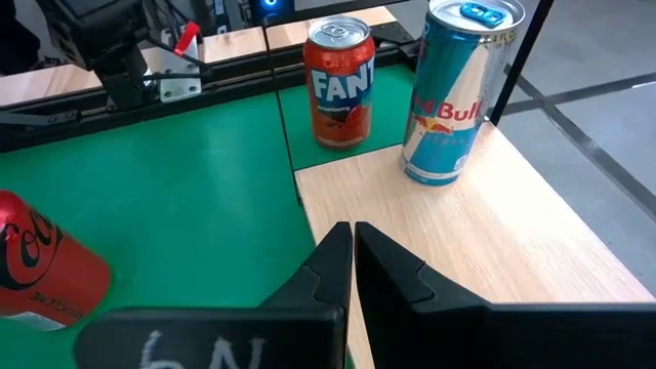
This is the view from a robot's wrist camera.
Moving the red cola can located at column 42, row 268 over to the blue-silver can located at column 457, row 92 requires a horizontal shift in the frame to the right.
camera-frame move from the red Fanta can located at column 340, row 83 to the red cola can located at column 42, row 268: 20.1 cm to the left, 14.6 cm down and 8.1 cm back
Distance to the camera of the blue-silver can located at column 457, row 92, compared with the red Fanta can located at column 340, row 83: closer.
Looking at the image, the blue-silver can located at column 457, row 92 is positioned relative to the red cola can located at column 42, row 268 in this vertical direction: up.
